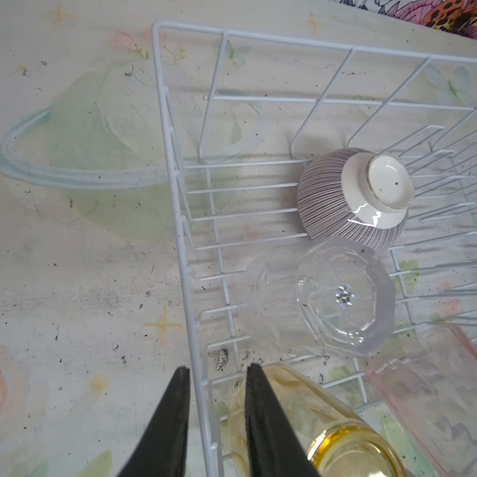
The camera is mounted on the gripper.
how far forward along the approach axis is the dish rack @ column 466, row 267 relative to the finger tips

About 21.9 centimeters.

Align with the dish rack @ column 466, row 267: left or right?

Right.

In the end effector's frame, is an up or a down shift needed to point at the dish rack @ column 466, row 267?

Down.

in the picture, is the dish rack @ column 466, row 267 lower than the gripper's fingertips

No.

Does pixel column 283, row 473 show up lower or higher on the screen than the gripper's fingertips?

Lower.

